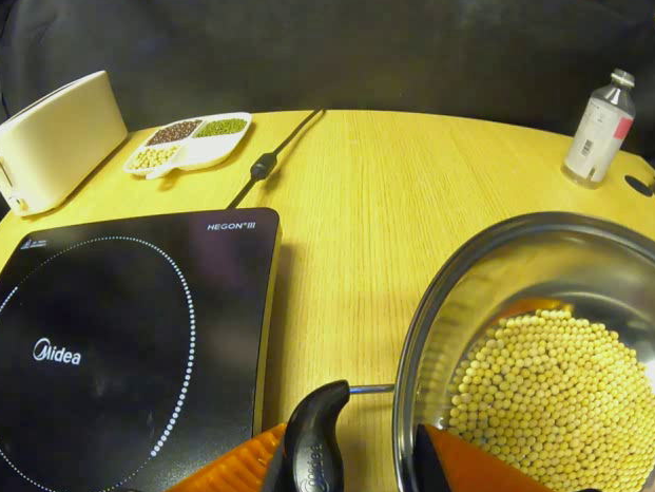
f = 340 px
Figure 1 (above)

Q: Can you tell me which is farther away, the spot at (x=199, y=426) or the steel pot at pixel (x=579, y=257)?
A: The steel pot at pixel (x=579, y=257).
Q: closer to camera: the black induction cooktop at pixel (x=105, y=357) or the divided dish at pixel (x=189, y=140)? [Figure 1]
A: The black induction cooktop.
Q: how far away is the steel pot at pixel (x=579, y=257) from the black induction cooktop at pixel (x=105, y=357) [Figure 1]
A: Roughly 0.293 m.
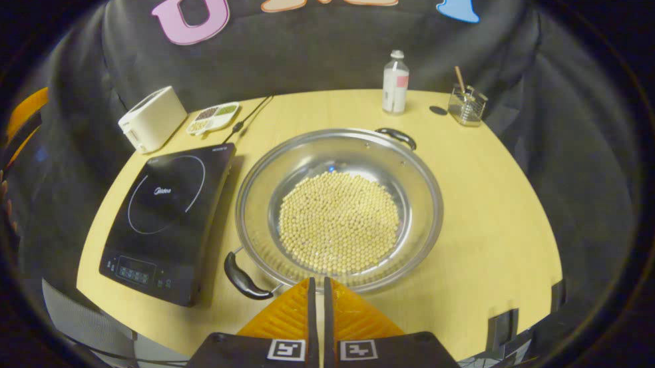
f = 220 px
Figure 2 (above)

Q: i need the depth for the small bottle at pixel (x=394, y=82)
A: Roughly 0.444 m.
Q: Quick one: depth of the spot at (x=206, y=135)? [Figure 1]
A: Roughly 0.405 m.
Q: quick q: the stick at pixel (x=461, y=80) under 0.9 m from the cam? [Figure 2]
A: Yes.
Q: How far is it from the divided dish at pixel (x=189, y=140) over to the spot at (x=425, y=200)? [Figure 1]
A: Roughly 0.304 m.
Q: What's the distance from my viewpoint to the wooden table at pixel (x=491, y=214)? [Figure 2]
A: Roughly 0.306 m.
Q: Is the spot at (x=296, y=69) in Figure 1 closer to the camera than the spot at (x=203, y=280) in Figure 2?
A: No.
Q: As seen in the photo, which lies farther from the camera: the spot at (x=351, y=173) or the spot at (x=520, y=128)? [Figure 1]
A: The spot at (x=520, y=128).
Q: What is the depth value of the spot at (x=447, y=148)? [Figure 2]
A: Roughly 0.430 m.
